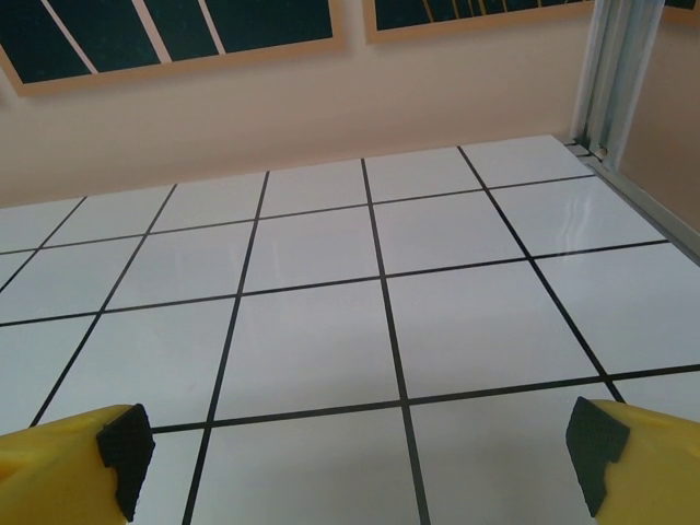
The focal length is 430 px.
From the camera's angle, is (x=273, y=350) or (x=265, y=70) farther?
(x=265, y=70)

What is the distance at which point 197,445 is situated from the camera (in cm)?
20.9

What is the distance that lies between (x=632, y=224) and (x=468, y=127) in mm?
218

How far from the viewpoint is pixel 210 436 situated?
0.21 meters

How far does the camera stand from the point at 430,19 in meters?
0.41

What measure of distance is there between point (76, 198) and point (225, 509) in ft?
1.34

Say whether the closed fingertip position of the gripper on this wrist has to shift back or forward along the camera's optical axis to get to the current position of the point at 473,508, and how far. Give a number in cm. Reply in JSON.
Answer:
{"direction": "forward", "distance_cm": 7.9}

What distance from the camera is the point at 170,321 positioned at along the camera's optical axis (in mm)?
286

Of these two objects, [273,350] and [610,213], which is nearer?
[273,350]

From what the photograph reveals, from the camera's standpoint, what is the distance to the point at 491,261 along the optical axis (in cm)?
29.3

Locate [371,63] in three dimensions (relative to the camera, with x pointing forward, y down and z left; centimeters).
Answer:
(42.9, -20.2, -2.2)

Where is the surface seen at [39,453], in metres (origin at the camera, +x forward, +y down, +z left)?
(0.069, 0.030, 0.050)

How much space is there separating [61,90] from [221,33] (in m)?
0.17

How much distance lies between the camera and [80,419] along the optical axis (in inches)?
3.26

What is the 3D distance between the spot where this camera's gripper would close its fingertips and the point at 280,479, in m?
0.12

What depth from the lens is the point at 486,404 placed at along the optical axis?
20.9 centimetres

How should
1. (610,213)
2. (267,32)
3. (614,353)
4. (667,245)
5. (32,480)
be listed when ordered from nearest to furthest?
(32,480) → (614,353) → (667,245) → (610,213) → (267,32)

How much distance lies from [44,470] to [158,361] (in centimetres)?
20.6

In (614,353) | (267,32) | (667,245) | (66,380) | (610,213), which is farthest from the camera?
(267,32)

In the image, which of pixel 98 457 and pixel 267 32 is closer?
pixel 98 457

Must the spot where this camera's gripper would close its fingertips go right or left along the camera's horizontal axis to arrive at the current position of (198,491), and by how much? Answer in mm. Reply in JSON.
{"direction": "left", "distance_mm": 69}

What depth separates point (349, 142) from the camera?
47.1cm

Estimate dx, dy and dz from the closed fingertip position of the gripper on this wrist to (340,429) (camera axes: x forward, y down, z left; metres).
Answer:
(0.115, 0.044, 0.006)

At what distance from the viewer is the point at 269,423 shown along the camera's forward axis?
215 mm

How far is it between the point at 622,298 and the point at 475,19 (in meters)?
0.30

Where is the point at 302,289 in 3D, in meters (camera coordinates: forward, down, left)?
(0.295, 0.015, 0.032)

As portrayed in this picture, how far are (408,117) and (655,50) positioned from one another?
0.753 feet
